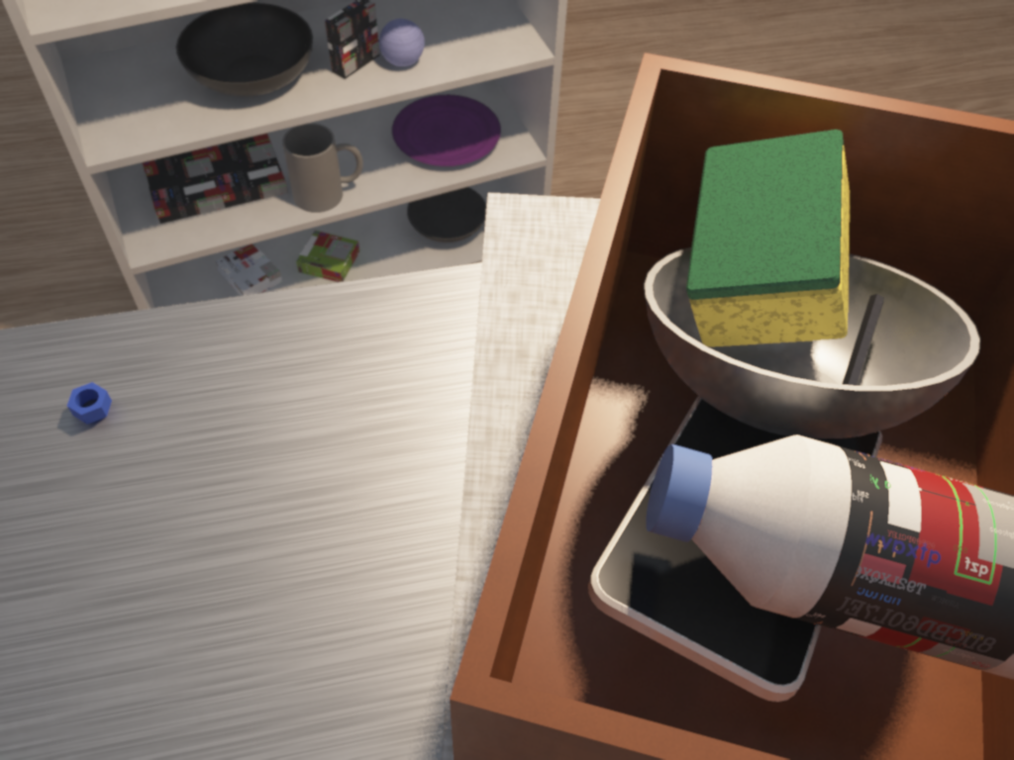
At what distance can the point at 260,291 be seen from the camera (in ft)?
5.345

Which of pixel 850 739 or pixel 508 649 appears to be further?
pixel 850 739

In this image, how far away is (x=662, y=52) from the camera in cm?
207.8

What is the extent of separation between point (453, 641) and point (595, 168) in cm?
156.3

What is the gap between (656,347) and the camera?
1.584 ft

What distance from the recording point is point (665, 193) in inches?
18.98

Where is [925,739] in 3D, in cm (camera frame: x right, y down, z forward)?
(16.2, 14.0, 37.3)

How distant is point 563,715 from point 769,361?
0.718ft

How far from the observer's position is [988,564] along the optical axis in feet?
0.957

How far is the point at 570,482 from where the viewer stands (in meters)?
0.436

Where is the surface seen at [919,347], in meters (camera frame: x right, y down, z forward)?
(0.173, -0.014, 0.404)

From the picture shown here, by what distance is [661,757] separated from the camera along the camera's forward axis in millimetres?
254

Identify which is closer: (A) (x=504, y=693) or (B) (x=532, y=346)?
(A) (x=504, y=693)

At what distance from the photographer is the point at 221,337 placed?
1.585 ft

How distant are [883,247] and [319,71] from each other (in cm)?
107.2

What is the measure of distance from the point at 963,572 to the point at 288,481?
27.9 centimetres

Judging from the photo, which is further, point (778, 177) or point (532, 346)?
point (532, 346)
